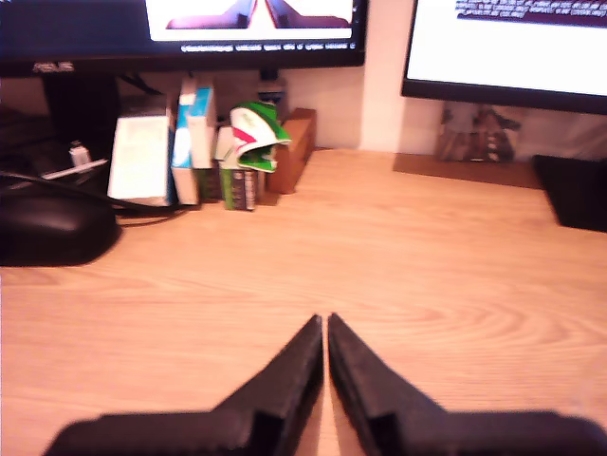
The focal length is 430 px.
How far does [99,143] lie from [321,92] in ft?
0.939

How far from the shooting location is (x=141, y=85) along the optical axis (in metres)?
0.513

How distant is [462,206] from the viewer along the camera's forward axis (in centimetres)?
47.7

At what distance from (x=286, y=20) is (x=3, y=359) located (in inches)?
15.66

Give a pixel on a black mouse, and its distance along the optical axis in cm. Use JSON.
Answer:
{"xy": [52, 228], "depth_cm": 34.5}

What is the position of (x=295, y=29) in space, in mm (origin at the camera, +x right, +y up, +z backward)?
(-21, 223, -465)

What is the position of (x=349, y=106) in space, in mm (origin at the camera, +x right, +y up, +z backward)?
(48, 177, -586)

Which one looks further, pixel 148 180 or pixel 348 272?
pixel 148 180

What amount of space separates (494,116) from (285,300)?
403 millimetres

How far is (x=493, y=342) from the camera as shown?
1.009 ft

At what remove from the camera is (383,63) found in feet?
1.809

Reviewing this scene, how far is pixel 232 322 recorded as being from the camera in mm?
313

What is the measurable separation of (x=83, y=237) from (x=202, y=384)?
0.175 meters

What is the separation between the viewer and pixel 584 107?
0.420 meters

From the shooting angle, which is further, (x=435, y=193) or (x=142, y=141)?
(x=435, y=193)

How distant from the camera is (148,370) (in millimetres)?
273

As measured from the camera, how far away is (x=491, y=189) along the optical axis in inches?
20.39

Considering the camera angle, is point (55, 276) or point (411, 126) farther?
point (411, 126)
